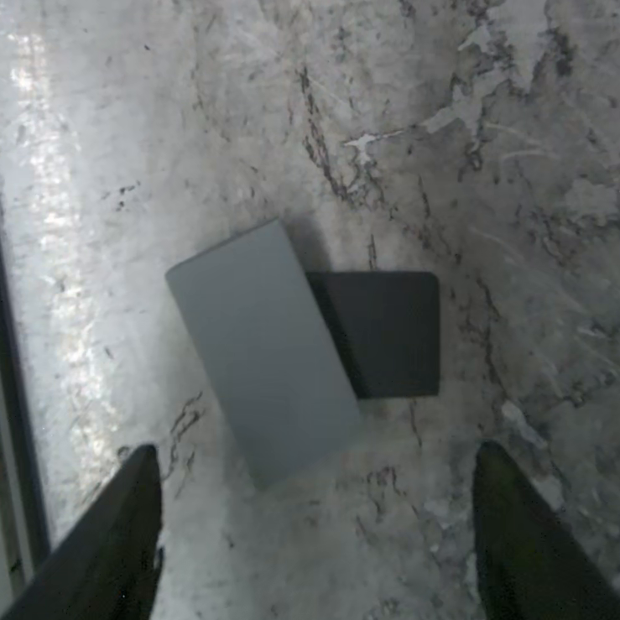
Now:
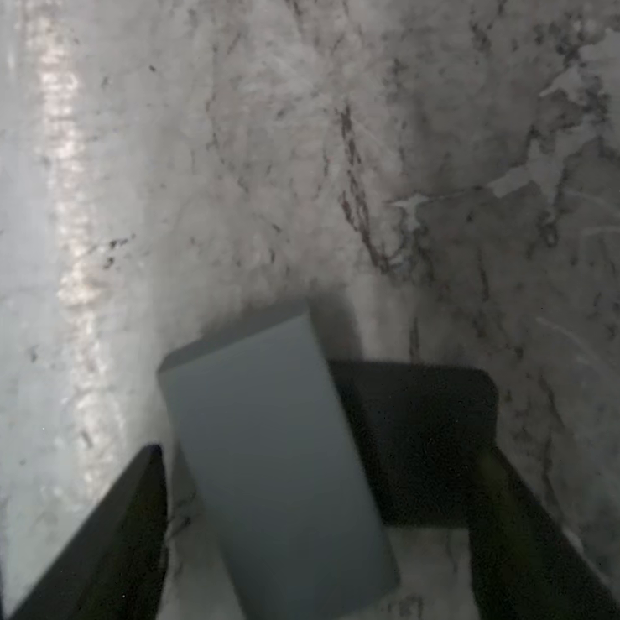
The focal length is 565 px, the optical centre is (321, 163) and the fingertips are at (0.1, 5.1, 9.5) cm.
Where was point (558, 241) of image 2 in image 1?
[482, 165]
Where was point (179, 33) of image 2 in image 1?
[166, 18]
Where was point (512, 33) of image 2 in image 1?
[431, 1]
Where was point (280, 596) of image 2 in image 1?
[275, 455]
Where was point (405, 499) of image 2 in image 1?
[374, 378]
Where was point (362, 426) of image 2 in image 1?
[335, 323]
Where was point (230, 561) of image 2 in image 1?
[233, 426]
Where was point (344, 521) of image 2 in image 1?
[320, 385]
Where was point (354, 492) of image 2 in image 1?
[332, 373]
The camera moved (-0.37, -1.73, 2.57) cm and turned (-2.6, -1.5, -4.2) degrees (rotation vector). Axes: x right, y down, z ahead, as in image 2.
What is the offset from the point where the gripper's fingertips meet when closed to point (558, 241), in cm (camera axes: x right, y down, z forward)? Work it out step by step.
In image 1: (482, 165)
Lens distortion: small
Corrected for the turn = (482, 165) rotated by (2.6, 1.5, 4.2) degrees = (499, 152)
Disparity in y = 152 − 241 = -89 px
Pixels from centre = 152 − 163 = -11 px
Depth = (focal length × move down − pixels from centre × move ahead) ÷ disparity = (565 × (-1.73) − (-11) × 2.57) ÷ (-89) = (-977.45 − (-28.27)) ÷ (-89) = -949.18 ÷ (-89) = 10.7 cm
Right of the camera = (x − centre x) × depth ÷ focal length = (558 − 321) × 10.7 ÷ 565 = 4.5 cm
Down from the camera = (y − centre y) × depth ÷ focal length = (241 − 163) × 10.7 ÷ 565 = 1.5 cm
Offset = (right, down, depth) − fingertips = (4.5, 1.5, 10.7) − (0.1, 5.1, 9.5) = (4.4, -3.6, 1.2) cm
Between the fingers? no
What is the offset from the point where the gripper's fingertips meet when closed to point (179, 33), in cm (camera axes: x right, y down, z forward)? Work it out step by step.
In image 1: (166, 18)
Lens distortion: small
Corrected for the turn = (166, 18) rotated by (2.6, 1.5, 4.2) degrees = (192, -19)
Disparity in y = -19 − 33 = -52 px
Pixels from centre = -19 − 163 = -182 px
Depth = (focal length × move down − pixels from centre × move ahead) ÷ disparity = (565 × (-1.73) − (-182) × 2.57) ÷ (-52) = (-977.45 − (-467.74)) ÷ (-52) = -509.71 ÷ (-52) = 9.8 cm
Right of the camera ≈ -2.5 cm
Down from the camera ≈ -2.1 cm
Offset = (right, down, depth) − fingertips = (-2.5, -2.1, 9.8) − (0.1, 5.1, 9.5) = (-2.6, -7.2, 0.3) cm
Between the fingers? no
